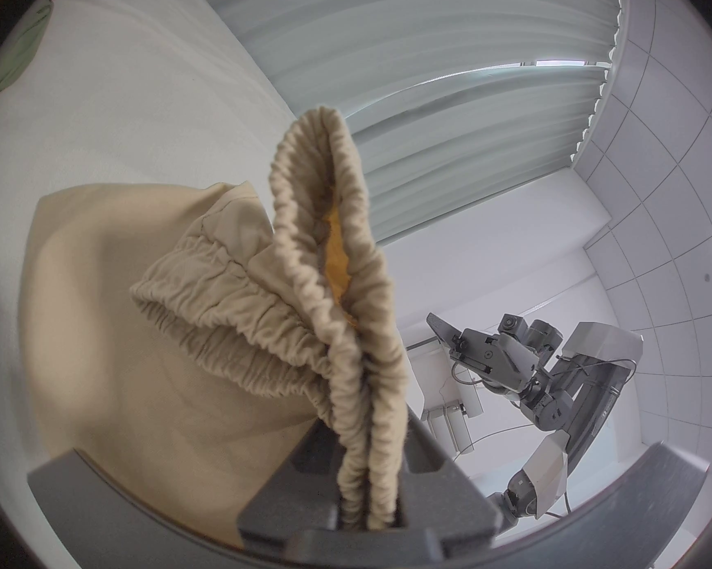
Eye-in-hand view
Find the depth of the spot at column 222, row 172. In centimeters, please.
about 24.5 cm
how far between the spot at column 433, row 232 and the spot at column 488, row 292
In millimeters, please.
about 967 mm
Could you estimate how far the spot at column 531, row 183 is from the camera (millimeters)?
about 1756 mm
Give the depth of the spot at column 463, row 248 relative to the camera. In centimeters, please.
about 194.8 cm
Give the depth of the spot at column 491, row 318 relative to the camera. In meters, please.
about 2.222 m
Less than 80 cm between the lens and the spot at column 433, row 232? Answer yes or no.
no
